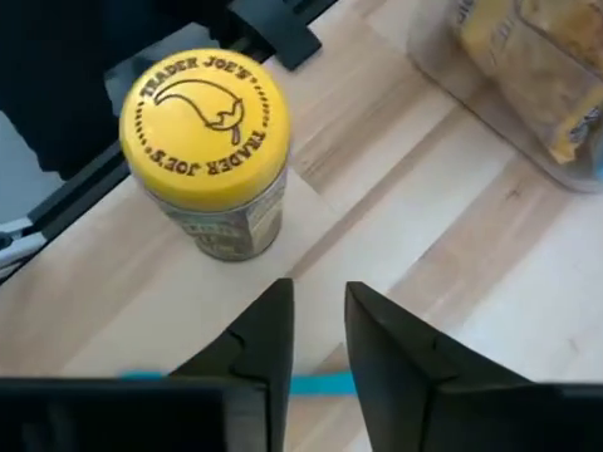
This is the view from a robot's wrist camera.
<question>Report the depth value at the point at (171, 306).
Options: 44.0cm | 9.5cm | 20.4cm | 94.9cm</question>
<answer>20.4cm</answer>
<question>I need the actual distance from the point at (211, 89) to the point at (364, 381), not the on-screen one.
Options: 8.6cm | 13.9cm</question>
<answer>8.6cm</answer>
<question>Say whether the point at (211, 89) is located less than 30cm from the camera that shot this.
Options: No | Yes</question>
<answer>Yes</answer>
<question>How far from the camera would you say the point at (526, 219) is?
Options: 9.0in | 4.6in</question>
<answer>9.0in</answer>
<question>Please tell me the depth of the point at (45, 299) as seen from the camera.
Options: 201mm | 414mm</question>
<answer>201mm</answer>
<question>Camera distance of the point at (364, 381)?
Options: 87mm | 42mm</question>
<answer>87mm</answer>
